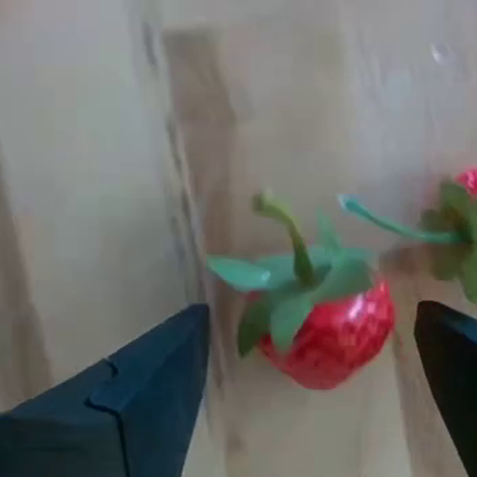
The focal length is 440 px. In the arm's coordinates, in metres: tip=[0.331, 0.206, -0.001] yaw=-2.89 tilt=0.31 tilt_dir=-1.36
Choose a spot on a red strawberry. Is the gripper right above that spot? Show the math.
Red strawberry: at (341, 337)
Spot straight below the gripper: (321, 316)
Offset right in the image ≈ 0.002 m
Offset up in the image ≈ 0.000 m
Image right, in the arm's axes = (cos(yaw), sin(yaw)) = (cos(-2.89), sin(-2.89)) = (-0.969, -0.249)
Image up, in the arm's axes = (-sin(yaw), cos(yaw)) = (0.249, -0.969)
Move = offset right × image right + offset up × image up = 0.002 × (-0.969, -0.249) + 0.000 × (0.249, -0.969) = (-0.002, 0.000) m
New position = tip + move = (0.331, 0.206) + (-0.002, 0.000) = (0.329, 0.206) m
Length of the move = √((-0.002)² + 0.000²) = 0.002 m
Lined up (within 0.02 m)? 0.002 < 0.02, so yes
